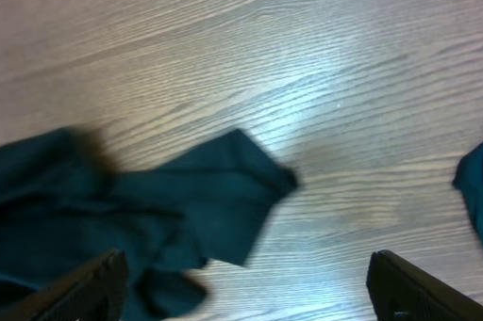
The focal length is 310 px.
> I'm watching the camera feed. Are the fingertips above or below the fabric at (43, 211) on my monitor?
Below
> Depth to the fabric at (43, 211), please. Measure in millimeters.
Approximately 414 mm
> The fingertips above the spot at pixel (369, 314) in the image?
Yes
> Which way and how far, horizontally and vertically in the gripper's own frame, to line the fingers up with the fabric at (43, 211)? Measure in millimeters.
279 mm left and 172 mm down
